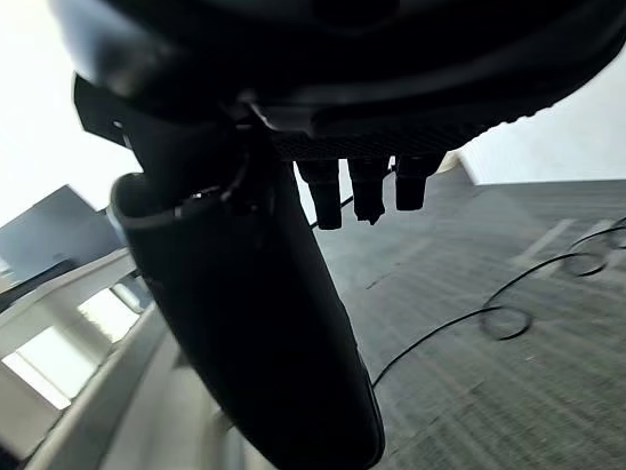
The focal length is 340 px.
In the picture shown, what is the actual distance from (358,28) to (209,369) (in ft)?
0.227

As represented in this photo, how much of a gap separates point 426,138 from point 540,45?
20 millimetres

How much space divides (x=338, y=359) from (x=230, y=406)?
27 mm

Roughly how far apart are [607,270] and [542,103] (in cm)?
104.3

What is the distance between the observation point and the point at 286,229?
70 mm

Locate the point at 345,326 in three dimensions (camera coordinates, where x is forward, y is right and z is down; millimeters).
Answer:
(88, 8, 24)

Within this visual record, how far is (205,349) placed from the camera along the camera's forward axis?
0.240ft

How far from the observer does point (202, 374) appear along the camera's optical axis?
7.9cm

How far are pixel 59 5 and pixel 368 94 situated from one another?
0.133 ft

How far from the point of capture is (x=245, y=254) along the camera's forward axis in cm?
6.9

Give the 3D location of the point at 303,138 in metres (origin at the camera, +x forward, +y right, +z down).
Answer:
(0.063, -0.002, -0.017)

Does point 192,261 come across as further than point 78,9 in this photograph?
Yes

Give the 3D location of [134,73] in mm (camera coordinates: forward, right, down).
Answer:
(48, -24, -22)

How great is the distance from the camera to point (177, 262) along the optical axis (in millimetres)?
68

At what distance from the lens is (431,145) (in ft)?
0.203

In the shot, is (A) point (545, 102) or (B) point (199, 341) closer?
(A) point (545, 102)

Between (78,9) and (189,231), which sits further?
(189,231)

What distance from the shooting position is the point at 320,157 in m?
0.077

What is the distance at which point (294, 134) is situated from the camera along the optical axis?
0.061 meters

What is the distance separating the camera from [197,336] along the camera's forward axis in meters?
0.073

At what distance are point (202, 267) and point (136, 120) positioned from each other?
28 millimetres
